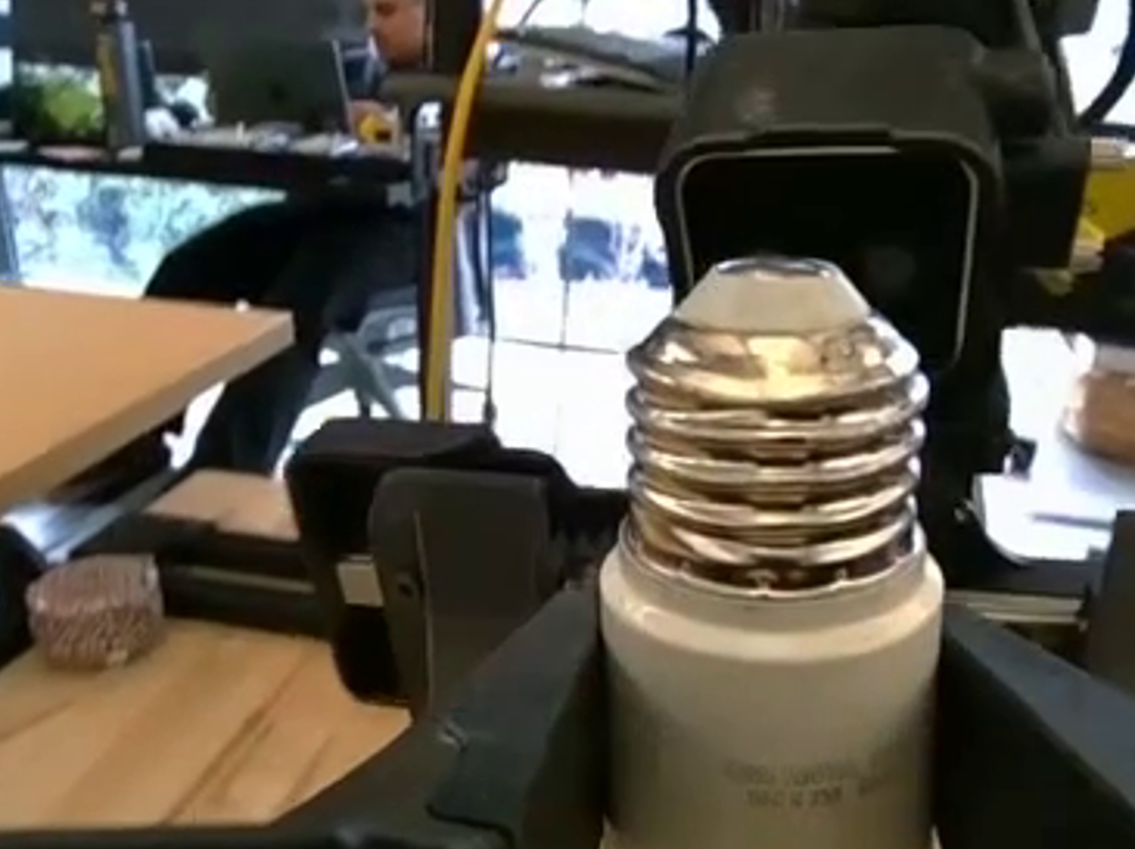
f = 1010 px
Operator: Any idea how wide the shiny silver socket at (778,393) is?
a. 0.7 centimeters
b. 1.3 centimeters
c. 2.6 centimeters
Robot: c
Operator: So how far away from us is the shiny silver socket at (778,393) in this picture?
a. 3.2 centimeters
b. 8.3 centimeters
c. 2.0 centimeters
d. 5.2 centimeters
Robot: b
